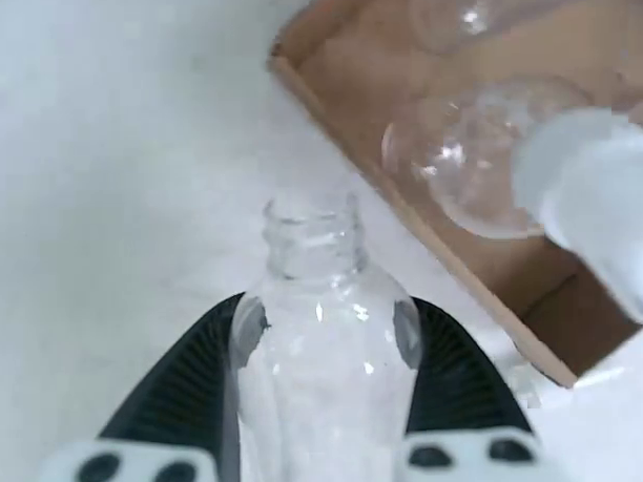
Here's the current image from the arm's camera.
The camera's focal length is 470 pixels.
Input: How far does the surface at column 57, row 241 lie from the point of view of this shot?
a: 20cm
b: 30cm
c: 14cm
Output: a
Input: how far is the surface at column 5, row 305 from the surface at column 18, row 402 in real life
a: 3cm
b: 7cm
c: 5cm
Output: c
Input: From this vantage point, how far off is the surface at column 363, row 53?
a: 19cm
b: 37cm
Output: a
